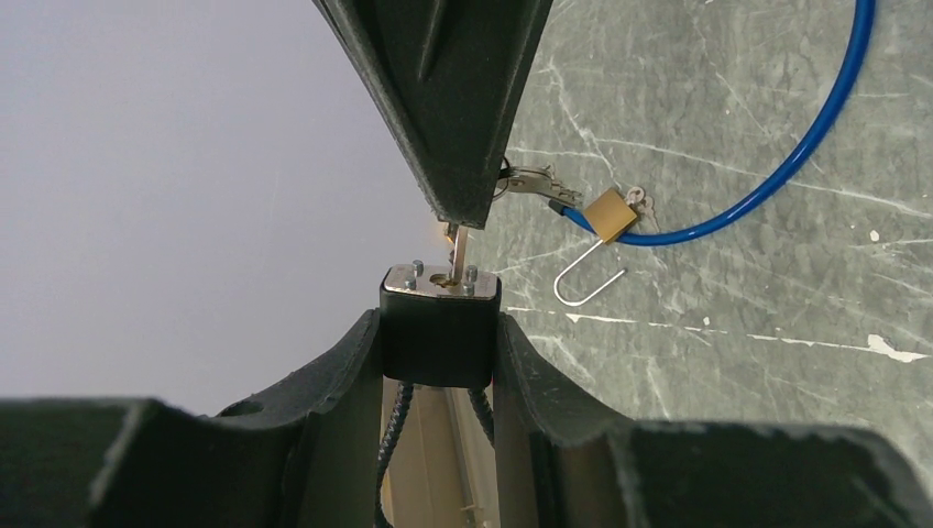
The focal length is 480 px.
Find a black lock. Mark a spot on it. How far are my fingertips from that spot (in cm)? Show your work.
Where the fingertips would meet: pixel (445, 322), depth: about 14.9 cm
Black lock: pixel (438, 316), depth: about 12.9 cm
Ahead = object depth - fingertip depth = 12.9 - 14.9 = -2.0 cm
Right of the fingertips: about -0.1 cm
Down from the fingertips: about -0.4 cm
Straight-line distance = sqrt(ahead^2 + right^2 + down^2) = sqrt((-2.0)^2 + (-0.1)^2 + (-0.4)^2) = 2.0 cm
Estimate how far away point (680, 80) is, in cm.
50.3
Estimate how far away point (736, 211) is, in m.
0.429
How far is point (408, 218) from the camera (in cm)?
77.2
